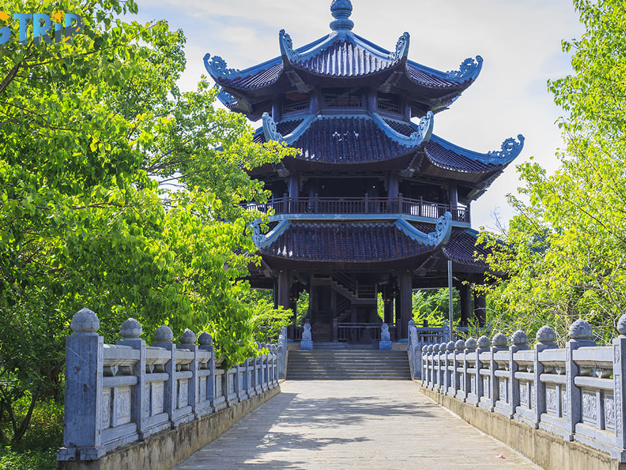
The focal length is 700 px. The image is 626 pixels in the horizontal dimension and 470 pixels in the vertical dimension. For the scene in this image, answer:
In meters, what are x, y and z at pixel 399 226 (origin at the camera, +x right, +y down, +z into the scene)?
(3.72, -0.38, 30.19)

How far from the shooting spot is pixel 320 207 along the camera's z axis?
31.3 m

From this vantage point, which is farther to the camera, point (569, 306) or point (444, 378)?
point (444, 378)

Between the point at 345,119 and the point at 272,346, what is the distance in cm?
1363

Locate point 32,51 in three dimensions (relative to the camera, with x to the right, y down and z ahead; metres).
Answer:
(-2.61, -1.71, 6.58)

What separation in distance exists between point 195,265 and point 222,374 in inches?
158

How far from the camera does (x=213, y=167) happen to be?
15180 millimetres

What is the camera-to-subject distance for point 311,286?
31825 mm

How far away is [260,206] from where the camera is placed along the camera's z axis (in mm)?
32032

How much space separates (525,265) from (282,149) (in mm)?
7570

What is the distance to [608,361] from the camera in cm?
629

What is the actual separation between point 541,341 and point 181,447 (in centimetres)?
474

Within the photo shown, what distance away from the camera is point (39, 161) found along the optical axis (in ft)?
23.9

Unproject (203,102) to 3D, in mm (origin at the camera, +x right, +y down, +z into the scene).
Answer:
(-2451, -2946, 15729)

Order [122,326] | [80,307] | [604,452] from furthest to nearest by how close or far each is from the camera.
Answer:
[80,307]
[122,326]
[604,452]

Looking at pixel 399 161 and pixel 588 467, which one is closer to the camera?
pixel 588 467

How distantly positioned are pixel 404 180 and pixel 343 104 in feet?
15.8

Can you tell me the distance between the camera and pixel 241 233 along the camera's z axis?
10.9 m

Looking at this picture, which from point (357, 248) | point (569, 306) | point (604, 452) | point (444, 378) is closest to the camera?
point (604, 452)

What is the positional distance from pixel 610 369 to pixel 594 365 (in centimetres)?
32

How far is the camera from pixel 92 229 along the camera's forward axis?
762cm

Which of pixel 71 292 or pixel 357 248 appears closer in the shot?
pixel 71 292

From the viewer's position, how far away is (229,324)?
10920 mm
